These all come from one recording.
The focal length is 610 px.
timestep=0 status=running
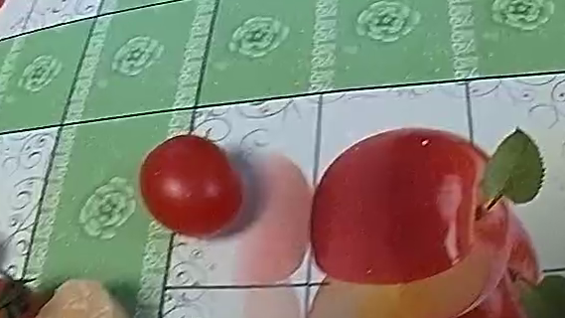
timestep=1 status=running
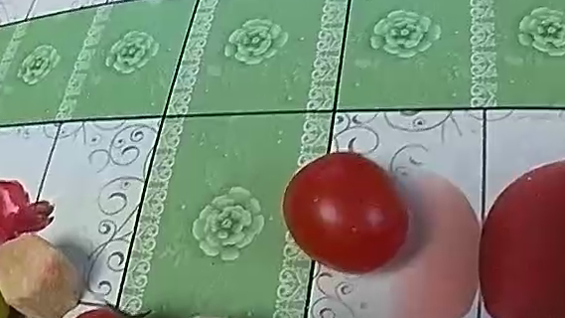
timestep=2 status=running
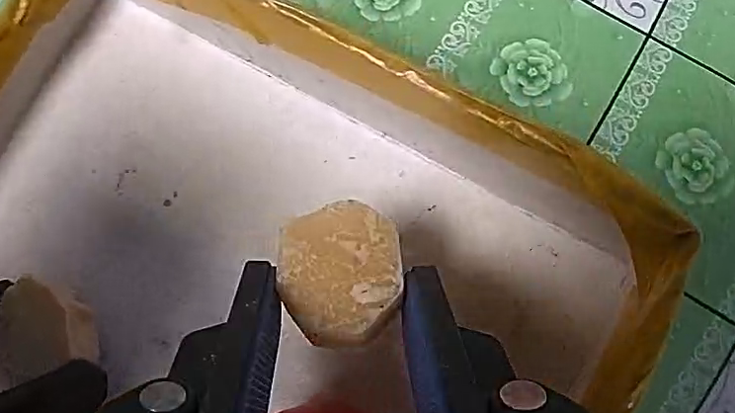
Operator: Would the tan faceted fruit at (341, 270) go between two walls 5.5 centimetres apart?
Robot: yep
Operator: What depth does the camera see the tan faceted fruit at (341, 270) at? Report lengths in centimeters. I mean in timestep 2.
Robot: ~11.4 centimetres
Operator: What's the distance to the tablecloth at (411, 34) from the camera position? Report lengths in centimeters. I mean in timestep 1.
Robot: ~19.7 centimetres
